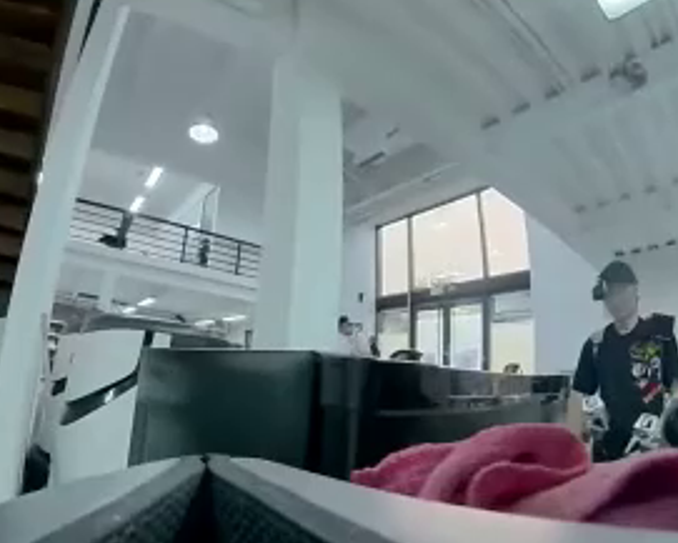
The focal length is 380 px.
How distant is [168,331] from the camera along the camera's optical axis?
1438 millimetres

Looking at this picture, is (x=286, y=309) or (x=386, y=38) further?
(x=386, y=38)

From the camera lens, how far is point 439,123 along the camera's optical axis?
7.762ft

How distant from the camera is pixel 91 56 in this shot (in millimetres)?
1149

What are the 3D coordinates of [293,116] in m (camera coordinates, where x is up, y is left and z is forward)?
(0.649, 0.161, 1.529)

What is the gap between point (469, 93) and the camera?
2.44 m

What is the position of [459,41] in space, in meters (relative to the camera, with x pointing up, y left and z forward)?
(1.250, -0.736, 2.013)

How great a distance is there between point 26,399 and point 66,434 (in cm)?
34.1

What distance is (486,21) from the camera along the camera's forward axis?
6.135 feet

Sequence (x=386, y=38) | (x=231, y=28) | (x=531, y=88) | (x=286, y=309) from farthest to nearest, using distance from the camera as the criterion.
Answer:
(x=531, y=88) > (x=386, y=38) > (x=231, y=28) > (x=286, y=309)

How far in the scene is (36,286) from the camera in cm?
91.8

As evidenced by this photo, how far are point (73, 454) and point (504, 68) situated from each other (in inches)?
117.93

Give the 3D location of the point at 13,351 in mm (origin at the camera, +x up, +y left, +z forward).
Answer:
(-257, 958, 840)

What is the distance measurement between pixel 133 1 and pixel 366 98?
4.322 feet

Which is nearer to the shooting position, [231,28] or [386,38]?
[231,28]

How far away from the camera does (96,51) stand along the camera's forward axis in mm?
1166

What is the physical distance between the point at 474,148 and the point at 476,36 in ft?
2.64

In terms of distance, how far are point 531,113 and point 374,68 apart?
4.014 feet

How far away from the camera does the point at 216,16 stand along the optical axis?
4.779ft

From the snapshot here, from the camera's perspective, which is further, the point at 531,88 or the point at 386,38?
the point at 531,88

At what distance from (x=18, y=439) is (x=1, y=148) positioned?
172.7 cm

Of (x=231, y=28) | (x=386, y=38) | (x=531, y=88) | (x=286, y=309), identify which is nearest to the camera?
(x=286, y=309)

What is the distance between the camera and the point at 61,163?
1.02 metres
